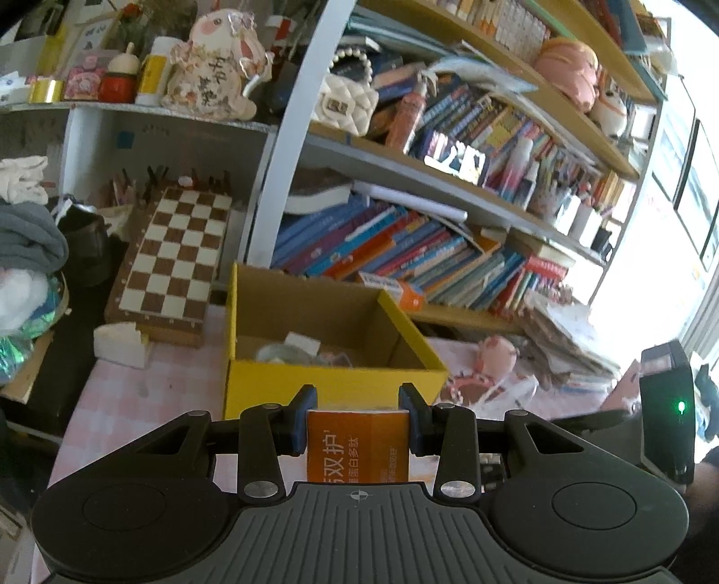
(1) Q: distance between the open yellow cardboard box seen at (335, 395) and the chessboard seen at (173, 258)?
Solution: approximately 317 mm
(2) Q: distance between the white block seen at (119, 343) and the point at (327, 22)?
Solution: approximately 531 mm
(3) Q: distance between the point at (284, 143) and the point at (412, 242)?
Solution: approximately 352 mm
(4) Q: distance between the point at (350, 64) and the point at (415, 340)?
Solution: approximately 463 mm
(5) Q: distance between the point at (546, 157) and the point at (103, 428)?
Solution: approximately 967 mm
